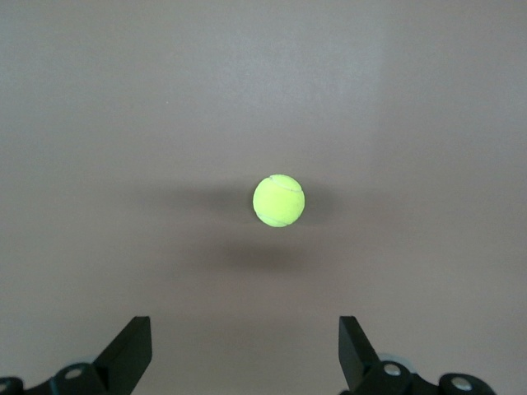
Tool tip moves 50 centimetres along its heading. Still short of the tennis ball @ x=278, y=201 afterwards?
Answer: Nope.
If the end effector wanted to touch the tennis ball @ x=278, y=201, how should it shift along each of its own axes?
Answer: Right 2.5 centimetres / up 4.2 centimetres / forward 23.1 centimetres.
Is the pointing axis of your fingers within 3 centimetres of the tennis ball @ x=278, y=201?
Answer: Nope.
